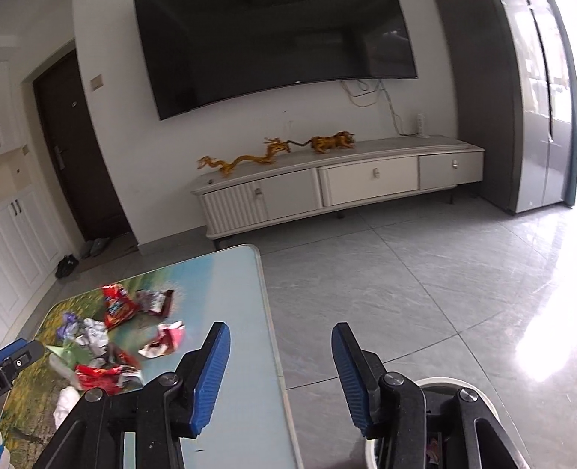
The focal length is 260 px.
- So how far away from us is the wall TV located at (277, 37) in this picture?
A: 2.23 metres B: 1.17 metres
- B: 1.17 metres
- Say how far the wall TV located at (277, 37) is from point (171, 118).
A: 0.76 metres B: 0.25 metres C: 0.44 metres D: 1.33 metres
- A: 0.76 metres
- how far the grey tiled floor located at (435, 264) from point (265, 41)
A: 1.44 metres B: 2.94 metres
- A: 1.44 metres
